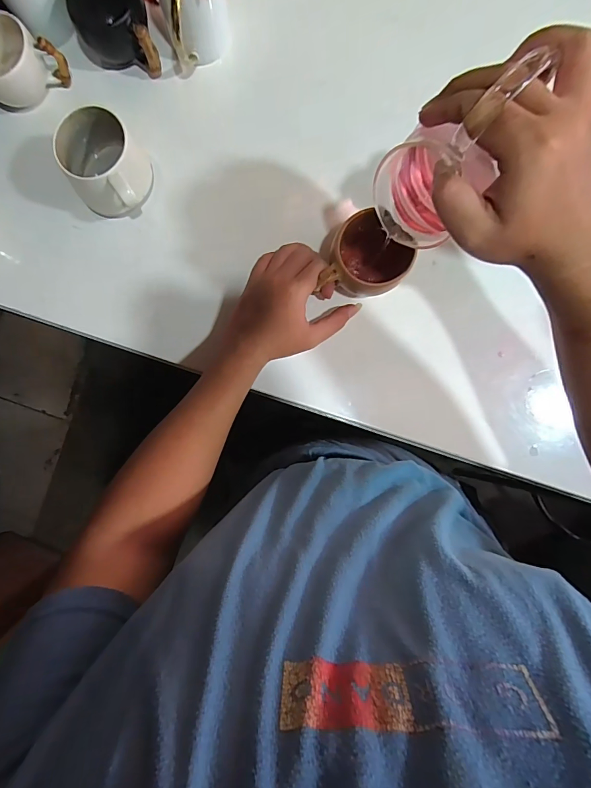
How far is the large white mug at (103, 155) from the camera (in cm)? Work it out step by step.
Edge pixels: (68, 114), (139, 209)
True size ≈ 13.3 cm
Apparent size = √((139 − 68)² + (209 − 114)²) = 119 px
Focal length ≈ 380 px
Distance = focal length × true size / apparent size = 380 × 13.3 / 119 = 42.5 cm
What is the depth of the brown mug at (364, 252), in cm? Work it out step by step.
Edge pixels: (320, 252), (416, 252)
True size ≈ 10.4 cm
Apparent size = 416 − 320 = 96 px
Distance = focal length × true size / apparent size = 380 × 10.4 / 96 = 41.2 cm
